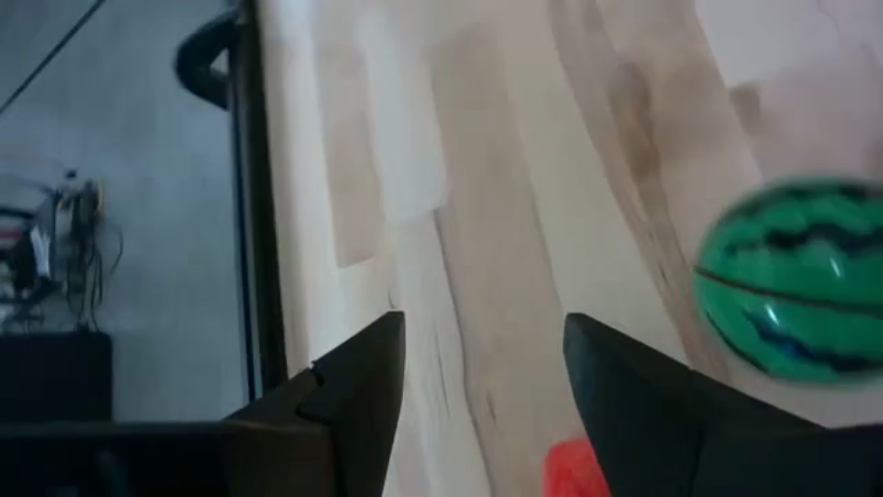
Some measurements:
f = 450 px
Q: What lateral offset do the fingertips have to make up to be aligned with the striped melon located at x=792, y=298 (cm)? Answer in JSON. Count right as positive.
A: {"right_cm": 8.6}
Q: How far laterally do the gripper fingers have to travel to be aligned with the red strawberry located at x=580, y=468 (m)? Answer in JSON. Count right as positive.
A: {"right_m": 0.039}
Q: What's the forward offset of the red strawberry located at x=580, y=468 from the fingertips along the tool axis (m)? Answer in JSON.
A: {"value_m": 0.028}
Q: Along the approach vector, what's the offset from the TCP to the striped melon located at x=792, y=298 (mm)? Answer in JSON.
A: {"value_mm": 14}
